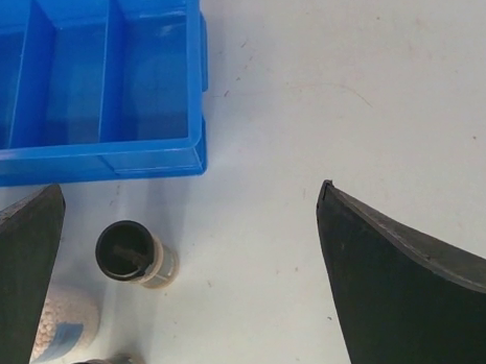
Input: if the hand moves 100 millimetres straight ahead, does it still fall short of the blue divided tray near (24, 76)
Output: Yes.
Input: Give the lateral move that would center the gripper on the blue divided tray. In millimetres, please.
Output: 160 millimetres to the left.
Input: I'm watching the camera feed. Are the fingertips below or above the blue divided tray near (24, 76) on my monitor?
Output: Below.
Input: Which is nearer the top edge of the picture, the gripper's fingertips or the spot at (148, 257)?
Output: The gripper's fingertips.
